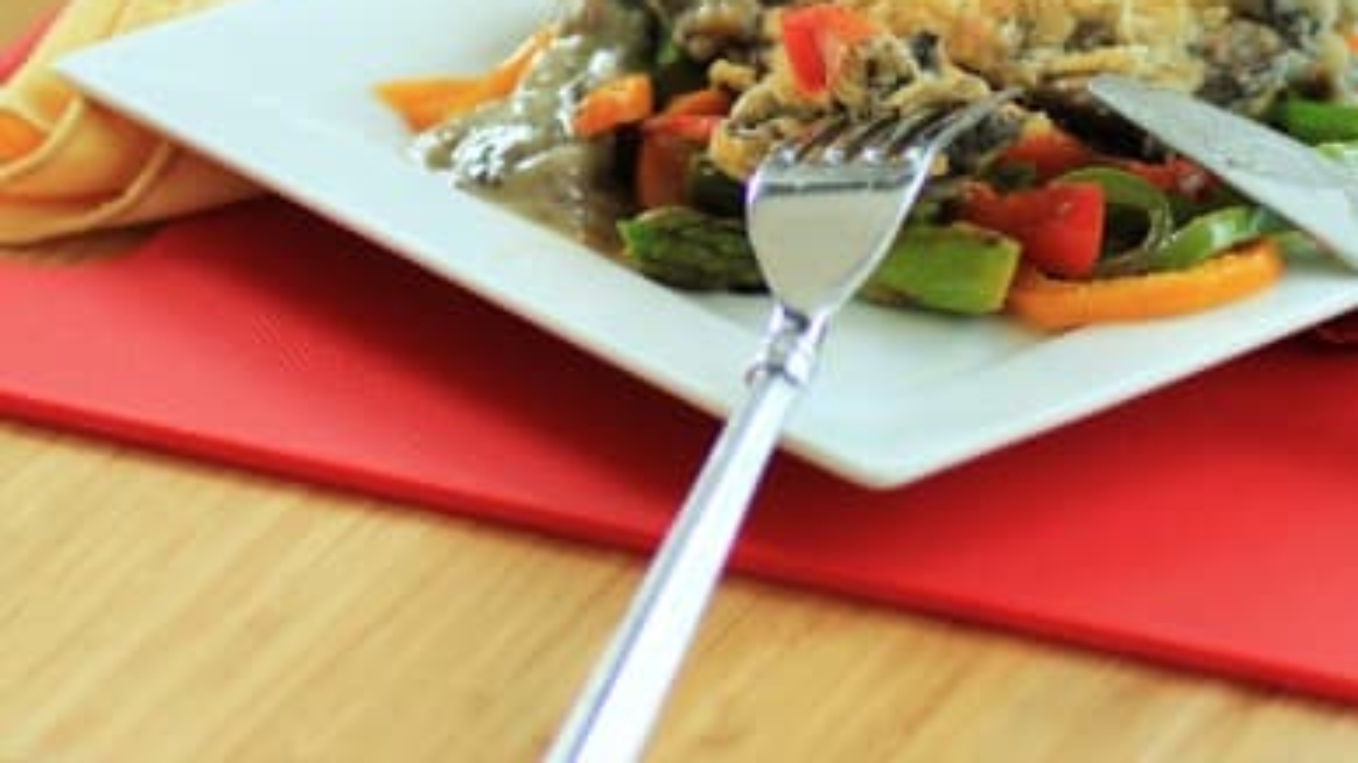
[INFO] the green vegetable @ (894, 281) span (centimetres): 6.4
